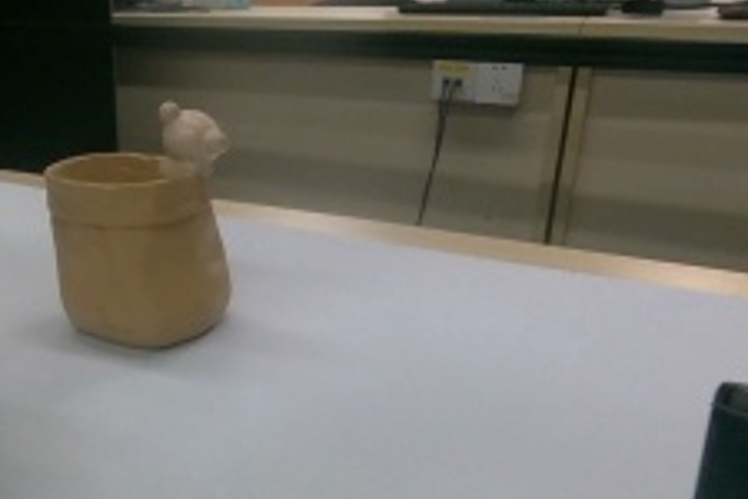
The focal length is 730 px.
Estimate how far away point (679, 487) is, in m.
0.244
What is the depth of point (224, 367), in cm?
32.6
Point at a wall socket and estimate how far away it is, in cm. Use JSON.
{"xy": [493, 81], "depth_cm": 136.7}
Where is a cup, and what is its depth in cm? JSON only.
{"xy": [141, 251], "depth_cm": 31.9}
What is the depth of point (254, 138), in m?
1.654
